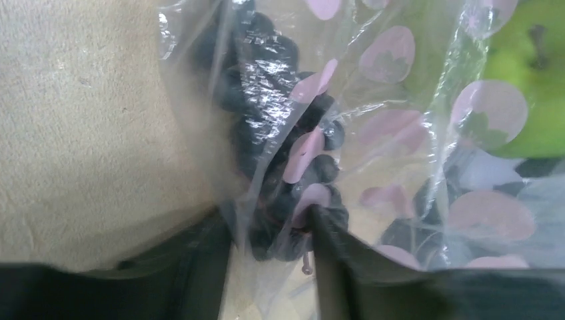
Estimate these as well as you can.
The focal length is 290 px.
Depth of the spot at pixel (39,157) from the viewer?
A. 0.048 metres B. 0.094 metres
B. 0.094 metres
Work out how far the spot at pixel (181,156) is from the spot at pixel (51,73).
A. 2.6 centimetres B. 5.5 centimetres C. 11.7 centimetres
B. 5.5 centimetres
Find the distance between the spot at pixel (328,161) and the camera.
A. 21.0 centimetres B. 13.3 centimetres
B. 13.3 centimetres
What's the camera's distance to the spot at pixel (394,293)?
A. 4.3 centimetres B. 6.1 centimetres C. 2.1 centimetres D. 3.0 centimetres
A. 4.3 centimetres
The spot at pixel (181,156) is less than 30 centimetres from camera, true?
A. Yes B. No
A. Yes
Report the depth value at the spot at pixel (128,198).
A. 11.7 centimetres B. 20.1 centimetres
A. 11.7 centimetres
